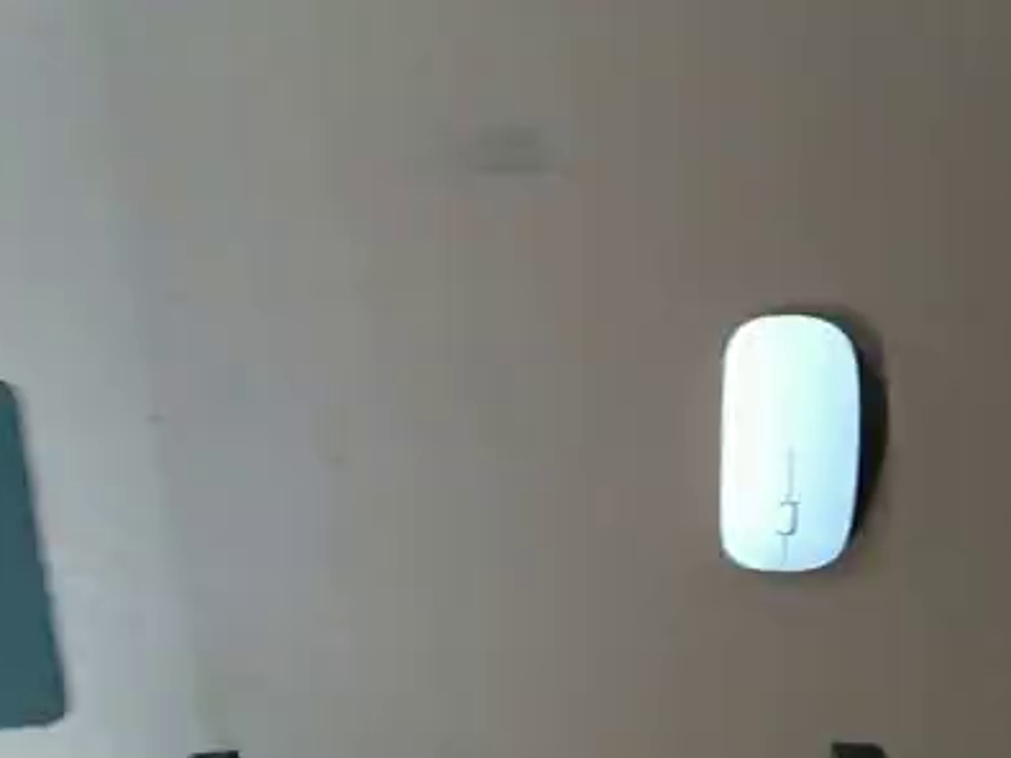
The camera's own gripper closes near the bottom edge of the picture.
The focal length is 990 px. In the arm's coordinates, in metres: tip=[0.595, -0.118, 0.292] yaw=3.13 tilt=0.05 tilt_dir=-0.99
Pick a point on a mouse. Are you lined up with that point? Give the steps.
Mouse: pixel (792, 436)
Where the gripper would land: (599, 480)
Gap right in the image: about 0.082 m
Gap up in the image: about 0.022 m
Image right, in the arm's axes = (cos(yaw), sin(yaw)) = (cos(3.13), sin(3.13)) = (-1.000, 0.012)
Image up, in the arm's axes = (-sin(yaw), cos(yaw)) = (-0.012, -1.000)
Move = gap right * image right + gap up * image up = 0.082 * (-1.000, 0.012) + 0.022 * (-0.012, -1.000) = (-0.082, -0.021) m
New position = tip + move = (0.595, -0.118) + (-0.082, -0.021) = (0.513, -0.139) m
Length of the move = sqrt((-0.082)^2 + (-0.021)^2) = 0.085 m
Lined up (within 0.02 m)? 0.085 >= 0.02, so no
